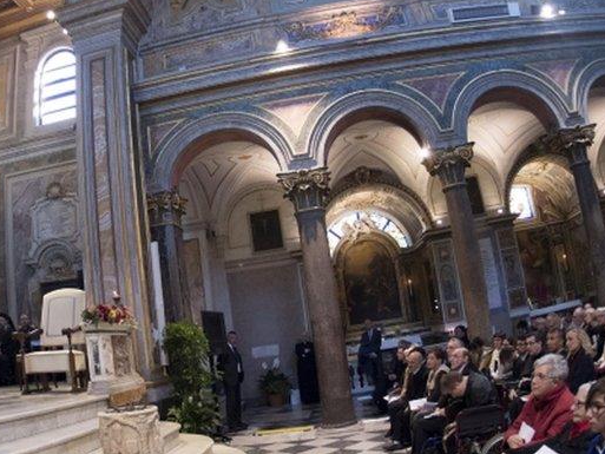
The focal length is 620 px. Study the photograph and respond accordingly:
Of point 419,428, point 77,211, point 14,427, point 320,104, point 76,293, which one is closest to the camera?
point 14,427

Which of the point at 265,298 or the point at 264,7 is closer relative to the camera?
the point at 264,7

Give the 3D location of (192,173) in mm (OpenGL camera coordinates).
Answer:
(-2608, 1248, -14454)

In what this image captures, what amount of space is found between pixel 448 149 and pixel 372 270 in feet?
27.6

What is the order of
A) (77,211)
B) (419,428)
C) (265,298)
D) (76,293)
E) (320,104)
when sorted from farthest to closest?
(265,298) → (77,211) → (320,104) → (76,293) → (419,428)

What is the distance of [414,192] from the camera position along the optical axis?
17.3m

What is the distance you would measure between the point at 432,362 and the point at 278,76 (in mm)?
5995

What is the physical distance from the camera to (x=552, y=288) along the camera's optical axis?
1804cm

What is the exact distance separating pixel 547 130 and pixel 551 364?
8.86m

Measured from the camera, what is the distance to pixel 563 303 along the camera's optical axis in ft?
55.0

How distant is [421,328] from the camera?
17745 mm

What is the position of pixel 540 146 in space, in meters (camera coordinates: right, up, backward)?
(6.02, 2.04, -16.55)

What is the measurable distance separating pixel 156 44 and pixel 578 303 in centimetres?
1115

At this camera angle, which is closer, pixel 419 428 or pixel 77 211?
pixel 419 428

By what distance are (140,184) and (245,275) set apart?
6.27 m

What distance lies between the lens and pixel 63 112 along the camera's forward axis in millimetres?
14023

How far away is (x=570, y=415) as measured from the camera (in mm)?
3738

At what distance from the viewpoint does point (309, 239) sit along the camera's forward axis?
423 inches

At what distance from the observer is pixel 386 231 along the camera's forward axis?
747 inches

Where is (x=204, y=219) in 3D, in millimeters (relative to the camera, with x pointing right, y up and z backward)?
(-2441, 172, -15150)

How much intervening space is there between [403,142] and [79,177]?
332 inches

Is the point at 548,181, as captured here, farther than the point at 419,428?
Yes

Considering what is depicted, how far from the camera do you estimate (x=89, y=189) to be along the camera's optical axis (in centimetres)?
992
